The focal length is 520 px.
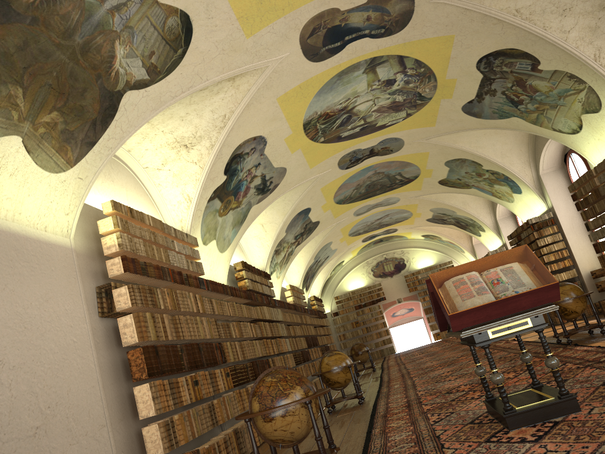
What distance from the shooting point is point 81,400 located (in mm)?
7073

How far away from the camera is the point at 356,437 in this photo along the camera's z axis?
849 centimetres

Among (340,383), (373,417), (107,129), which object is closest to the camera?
(107,129)

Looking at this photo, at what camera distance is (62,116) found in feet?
24.3

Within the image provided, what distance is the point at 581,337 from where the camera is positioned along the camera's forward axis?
1273cm

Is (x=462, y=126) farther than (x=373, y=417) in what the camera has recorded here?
Yes

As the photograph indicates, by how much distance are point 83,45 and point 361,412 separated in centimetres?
872

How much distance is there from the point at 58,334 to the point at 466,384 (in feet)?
24.9

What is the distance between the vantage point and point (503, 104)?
48.1 ft

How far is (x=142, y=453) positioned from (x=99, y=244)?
3540 mm

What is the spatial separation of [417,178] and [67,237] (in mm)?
17020

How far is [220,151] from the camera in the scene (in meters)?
12.1

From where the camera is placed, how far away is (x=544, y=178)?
1900 cm

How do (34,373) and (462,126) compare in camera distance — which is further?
(462,126)

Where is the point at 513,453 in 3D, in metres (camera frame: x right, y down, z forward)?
(2.00, 2.05, 4.96)

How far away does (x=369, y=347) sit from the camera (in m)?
35.5

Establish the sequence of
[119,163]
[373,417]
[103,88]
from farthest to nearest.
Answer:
[119,163] > [373,417] > [103,88]

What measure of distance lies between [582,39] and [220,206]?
927 centimetres

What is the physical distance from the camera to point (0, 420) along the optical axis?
5.59m

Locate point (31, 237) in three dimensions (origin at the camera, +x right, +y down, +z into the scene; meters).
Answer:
(-3.70, 0.00, 7.13)

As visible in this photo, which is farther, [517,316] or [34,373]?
[34,373]

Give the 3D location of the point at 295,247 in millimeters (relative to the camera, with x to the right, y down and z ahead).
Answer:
(-305, 470, 23477)

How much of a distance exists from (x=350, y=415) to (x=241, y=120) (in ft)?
22.8
